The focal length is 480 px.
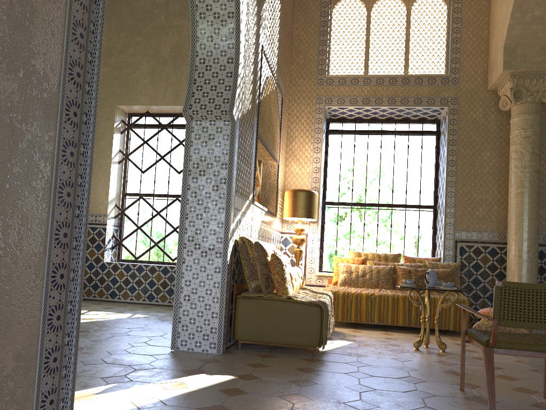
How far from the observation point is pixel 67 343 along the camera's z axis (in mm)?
2793

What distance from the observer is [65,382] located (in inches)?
109

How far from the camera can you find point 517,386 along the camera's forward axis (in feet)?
17.5

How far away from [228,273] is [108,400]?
2.65 m

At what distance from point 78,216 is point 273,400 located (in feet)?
8.17

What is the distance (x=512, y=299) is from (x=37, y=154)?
13.3ft

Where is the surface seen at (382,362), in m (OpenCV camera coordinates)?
(1.45, 2.09, 6.20)

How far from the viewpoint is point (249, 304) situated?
651cm

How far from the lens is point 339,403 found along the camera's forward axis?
14.0 feet

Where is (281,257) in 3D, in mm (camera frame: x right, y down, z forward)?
(130, 778, 6955)

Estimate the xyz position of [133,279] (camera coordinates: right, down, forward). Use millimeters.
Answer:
(-3465, 1843, 11695)

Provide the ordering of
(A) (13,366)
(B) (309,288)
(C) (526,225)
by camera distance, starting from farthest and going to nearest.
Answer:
1. (C) (526,225)
2. (B) (309,288)
3. (A) (13,366)

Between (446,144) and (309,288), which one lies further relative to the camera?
(446,144)

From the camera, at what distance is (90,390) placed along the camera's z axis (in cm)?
426

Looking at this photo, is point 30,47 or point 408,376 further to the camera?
point 408,376

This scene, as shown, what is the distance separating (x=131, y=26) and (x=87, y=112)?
10.7m

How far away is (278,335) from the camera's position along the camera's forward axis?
6.39 m

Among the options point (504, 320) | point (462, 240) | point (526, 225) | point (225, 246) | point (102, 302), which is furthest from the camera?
point (102, 302)

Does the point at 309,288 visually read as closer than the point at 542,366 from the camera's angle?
No

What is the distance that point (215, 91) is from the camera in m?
6.50

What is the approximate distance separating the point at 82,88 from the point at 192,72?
3.87 meters

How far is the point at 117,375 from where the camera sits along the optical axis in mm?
4798

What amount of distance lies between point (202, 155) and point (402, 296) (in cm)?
519
